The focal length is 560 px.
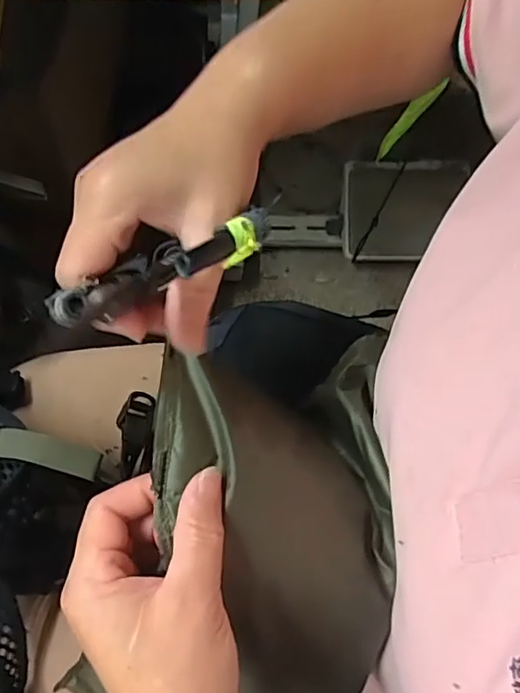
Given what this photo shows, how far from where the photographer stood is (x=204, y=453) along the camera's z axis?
260 mm

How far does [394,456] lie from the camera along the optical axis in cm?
31.0

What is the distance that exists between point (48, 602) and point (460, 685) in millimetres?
296

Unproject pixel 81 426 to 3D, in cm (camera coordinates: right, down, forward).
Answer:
(-15.4, 7.1, 46.0)

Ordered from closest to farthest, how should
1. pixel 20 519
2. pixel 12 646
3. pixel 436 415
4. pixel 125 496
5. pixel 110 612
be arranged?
1. pixel 110 612
2. pixel 125 496
3. pixel 436 415
4. pixel 12 646
5. pixel 20 519

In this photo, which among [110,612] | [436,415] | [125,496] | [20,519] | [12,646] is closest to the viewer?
[110,612]

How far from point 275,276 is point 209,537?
1119 millimetres

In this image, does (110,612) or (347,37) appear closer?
(110,612)

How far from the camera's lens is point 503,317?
267mm

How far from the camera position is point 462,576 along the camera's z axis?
25.2 centimetres

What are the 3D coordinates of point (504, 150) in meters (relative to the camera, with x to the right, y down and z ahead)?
(0.112, -0.088, 0.301)

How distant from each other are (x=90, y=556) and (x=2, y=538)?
146 mm

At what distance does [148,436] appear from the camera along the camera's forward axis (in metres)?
0.46

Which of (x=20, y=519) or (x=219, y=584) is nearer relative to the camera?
(x=219, y=584)

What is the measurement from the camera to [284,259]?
1331 millimetres

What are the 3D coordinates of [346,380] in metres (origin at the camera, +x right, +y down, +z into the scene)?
(0.051, 0.025, 0.365)

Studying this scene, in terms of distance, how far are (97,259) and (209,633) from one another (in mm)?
165

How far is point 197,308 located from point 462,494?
0.15 meters

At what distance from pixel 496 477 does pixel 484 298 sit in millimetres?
81

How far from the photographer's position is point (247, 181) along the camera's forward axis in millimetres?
270

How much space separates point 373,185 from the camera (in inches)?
47.12

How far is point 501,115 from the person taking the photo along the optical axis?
332mm

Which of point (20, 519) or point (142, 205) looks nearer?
point (142, 205)
